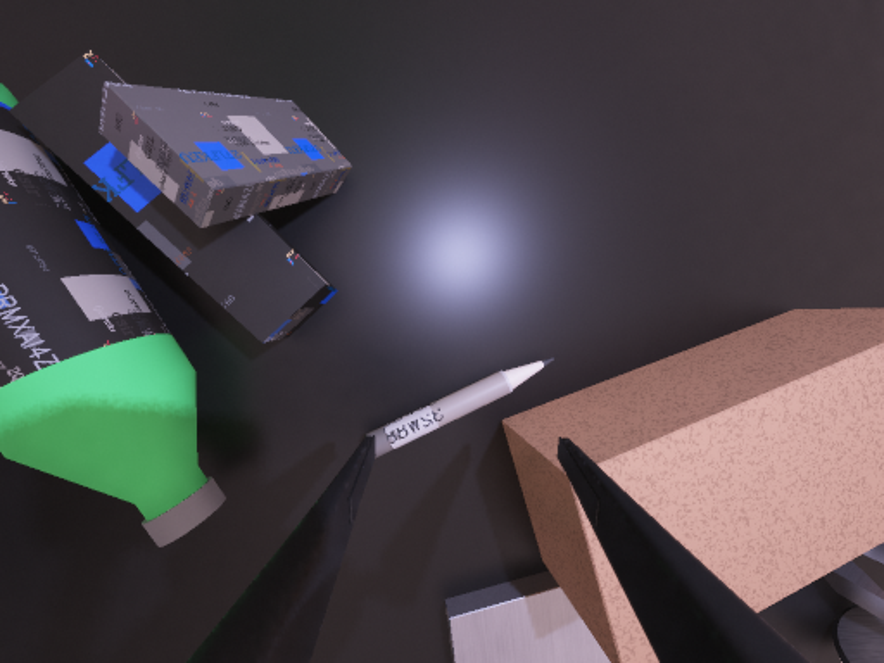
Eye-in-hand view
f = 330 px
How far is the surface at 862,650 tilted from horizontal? 90 deg
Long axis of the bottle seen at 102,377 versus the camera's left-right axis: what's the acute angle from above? 61 deg
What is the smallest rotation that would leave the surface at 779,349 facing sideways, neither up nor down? 0 deg
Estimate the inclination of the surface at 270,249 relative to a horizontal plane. 0 deg
